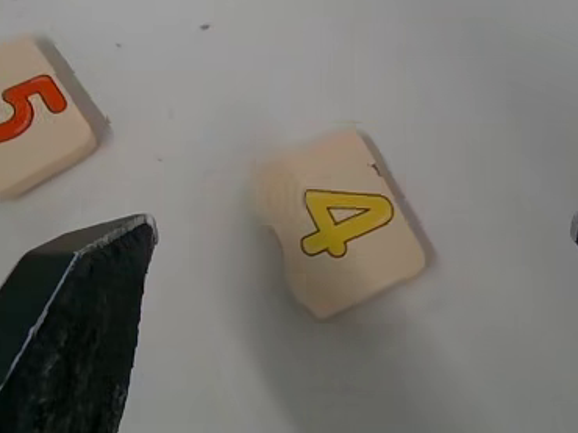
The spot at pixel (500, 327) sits 0.12 m from the camera.
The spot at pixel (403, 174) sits 0.13 m from the camera.
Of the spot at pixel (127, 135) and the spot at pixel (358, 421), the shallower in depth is the spot at pixel (358, 421).
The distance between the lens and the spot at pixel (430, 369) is 0.12 m.
